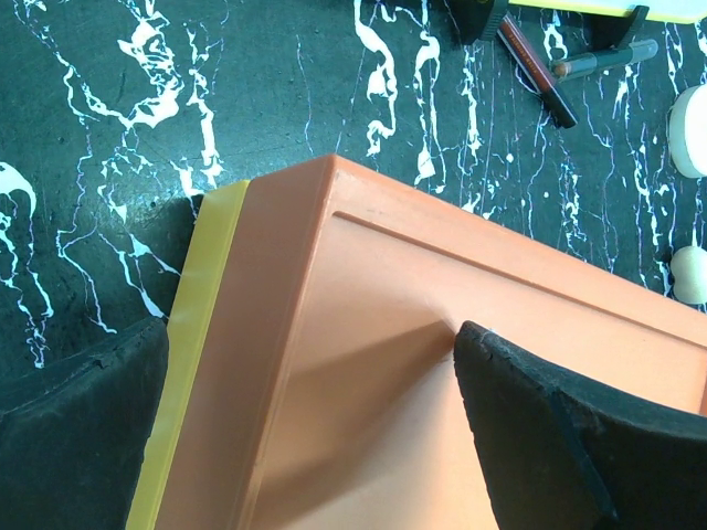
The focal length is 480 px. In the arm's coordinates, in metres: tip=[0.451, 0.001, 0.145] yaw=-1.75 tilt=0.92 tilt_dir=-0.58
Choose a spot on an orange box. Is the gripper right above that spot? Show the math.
Orange box: at (324, 444)
Going straight down, the gripper lands at: (309, 326)
Gap right in the image ≈ -0.005 m (as if seen from straight overhead; perspective puts the point's pixel right of the landing spot)
Gap up in the image ≈ -0.029 m
Image right, in the arm's axes = (cos(yaw), sin(yaw)) = (cos(-1.75), sin(-1.75)) = (-0.178, -0.984)
Image up, in the arm's axes = (-sin(yaw), cos(yaw)) = (0.984, -0.178)
Move = gap right × image right + gap up × image up = -0.005 × (-0.178, -0.984) + (-0.029) × (0.984, -0.178) = (-0.028, 0.010) m
Target = tip + move = (0.451, 0.001) + (-0.028, 0.010) = (0.423, 0.011) m
Length of the move = √((-0.028)² + 0.010²) = 0.030 m
Lined up (within 0.02 m)? 0.030 ≥ 0.02, so no
